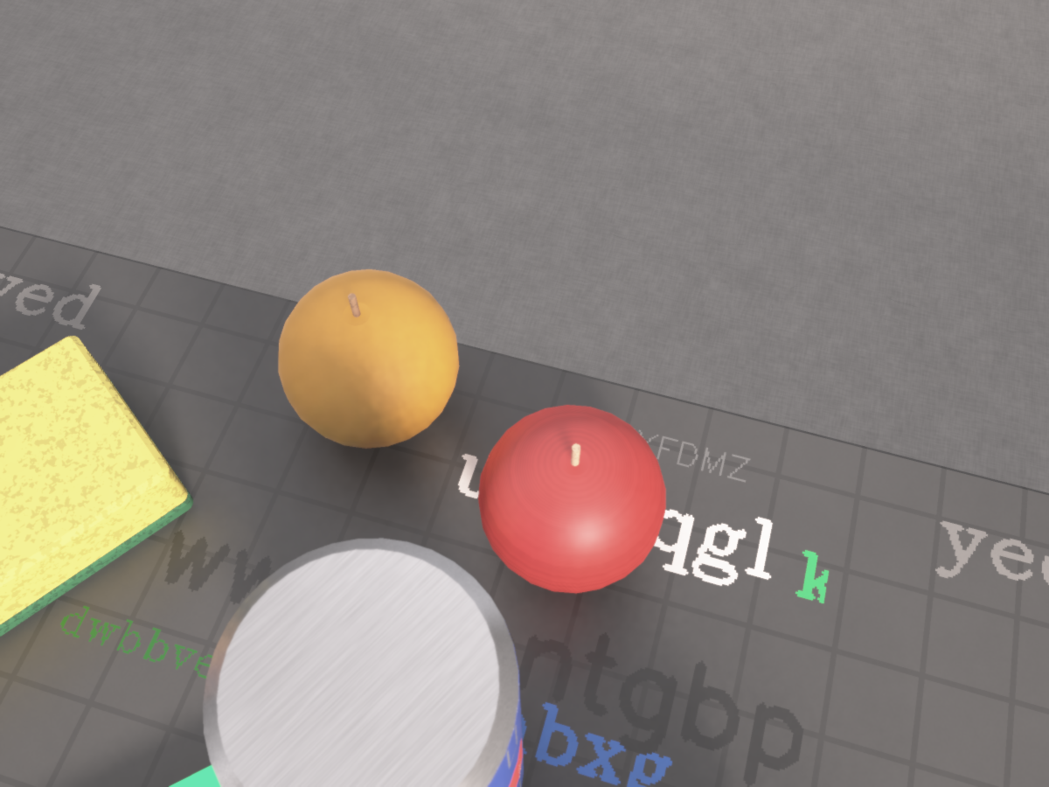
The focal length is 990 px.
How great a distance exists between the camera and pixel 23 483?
1.068ft

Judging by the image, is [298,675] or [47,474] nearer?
[298,675]

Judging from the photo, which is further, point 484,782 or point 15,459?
point 15,459

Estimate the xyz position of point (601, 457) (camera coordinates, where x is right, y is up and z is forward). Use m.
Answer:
(0.024, -0.020, 0.301)

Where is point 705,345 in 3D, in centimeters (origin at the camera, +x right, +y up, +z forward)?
(23.7, 6.2, 128.9)

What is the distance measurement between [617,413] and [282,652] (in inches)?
7.50

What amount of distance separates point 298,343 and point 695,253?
109.5cm

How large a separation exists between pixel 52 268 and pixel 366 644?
0.274 meters

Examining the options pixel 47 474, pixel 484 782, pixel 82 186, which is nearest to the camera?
pixel 484 782

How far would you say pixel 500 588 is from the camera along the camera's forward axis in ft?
1.110

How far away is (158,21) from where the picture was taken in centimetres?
158.6

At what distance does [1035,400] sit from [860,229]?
32.3 cm

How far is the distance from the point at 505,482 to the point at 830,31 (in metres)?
1.481

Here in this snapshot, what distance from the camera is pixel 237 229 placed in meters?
1.385

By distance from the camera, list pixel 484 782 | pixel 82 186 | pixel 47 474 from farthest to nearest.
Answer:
1. pixel 82 186
2. pixel 47 474
3. pixel 484 782

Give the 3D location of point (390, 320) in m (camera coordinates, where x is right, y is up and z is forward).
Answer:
(-0.044, 0.024, 0.323)

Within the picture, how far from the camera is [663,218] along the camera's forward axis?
1.389 m

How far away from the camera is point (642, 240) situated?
1371 millimetres

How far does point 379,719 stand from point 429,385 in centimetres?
14.7

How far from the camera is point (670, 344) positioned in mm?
1290

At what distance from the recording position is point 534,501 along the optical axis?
297 mm

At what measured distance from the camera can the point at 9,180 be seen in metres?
1.430
